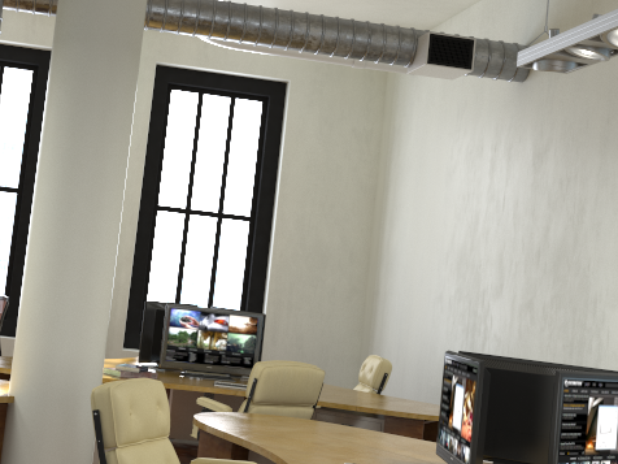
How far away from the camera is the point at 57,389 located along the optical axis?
6299 mm

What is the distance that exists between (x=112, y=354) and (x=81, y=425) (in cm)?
661

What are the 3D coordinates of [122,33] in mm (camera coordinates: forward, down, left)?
(6467, -1135, 1065)

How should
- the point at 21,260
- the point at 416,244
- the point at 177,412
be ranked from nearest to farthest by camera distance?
the point at 177,412
the point at 416,244
the point at 21,260

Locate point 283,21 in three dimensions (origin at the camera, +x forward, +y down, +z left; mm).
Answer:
(9257, -1701, 209)

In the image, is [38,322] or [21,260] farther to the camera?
[21,260]

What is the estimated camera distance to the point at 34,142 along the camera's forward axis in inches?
510

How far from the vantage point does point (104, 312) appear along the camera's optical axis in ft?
21.3

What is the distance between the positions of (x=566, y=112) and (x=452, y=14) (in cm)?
302

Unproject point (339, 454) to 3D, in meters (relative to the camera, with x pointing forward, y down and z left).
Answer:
(5.66, 1.07, -0.14)

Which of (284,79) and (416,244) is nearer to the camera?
(416,244)

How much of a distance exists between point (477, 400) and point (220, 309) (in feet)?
14.8

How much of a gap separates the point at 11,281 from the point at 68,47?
23.1 ft

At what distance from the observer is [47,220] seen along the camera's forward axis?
20.9ft

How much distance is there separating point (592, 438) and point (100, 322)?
277cm

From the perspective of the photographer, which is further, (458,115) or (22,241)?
(22,241)

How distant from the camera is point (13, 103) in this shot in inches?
766

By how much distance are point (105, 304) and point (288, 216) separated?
7033 mm

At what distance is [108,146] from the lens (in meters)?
6.43

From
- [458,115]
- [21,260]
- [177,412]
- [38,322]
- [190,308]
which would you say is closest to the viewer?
[38,322]

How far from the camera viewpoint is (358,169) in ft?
44.8

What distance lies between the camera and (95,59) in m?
6.40

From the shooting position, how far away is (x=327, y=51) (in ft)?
30.9
